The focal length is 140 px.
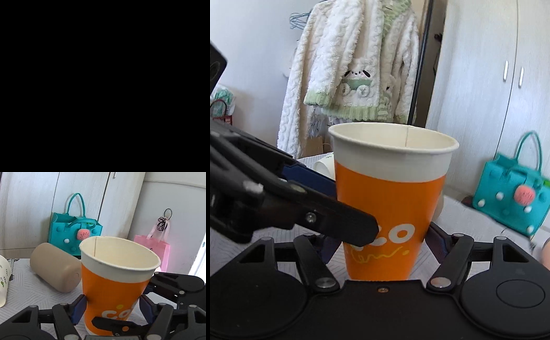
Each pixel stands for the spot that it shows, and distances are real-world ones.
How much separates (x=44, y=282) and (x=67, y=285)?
0.07 metres

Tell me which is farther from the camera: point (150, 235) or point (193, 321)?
point (150, 235)

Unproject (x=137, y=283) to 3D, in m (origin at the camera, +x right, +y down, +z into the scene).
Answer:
(0.031, 0.024, 0.122)

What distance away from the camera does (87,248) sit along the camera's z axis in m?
0.16

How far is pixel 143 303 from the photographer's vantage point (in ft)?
0.42

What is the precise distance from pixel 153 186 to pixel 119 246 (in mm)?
1089

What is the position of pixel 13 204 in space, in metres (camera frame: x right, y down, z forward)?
(-0.521, -0.303, 0.655)

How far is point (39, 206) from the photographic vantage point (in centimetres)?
75.1

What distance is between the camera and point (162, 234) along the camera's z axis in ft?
2.99

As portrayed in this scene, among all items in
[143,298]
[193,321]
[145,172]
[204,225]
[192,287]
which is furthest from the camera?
[145,172]

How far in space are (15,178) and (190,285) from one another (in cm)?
89.0

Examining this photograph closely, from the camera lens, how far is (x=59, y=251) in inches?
11.08

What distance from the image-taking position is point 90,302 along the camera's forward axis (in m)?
0.14

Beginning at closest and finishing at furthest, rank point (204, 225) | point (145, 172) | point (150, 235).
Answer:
point (204, 225) < point (150, 235) < point (145, 172)

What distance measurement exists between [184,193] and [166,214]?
0.21m

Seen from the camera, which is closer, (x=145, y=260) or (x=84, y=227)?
(x=145, y=260)

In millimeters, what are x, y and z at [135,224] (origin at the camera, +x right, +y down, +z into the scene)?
(286, -281, 1203)

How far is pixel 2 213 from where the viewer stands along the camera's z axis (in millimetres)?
635

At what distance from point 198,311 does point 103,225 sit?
1.03m

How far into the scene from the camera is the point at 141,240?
3.350 ft

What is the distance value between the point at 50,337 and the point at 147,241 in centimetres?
99.8

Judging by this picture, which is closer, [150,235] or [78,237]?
[78,237]

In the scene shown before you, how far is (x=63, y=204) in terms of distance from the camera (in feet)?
2.73
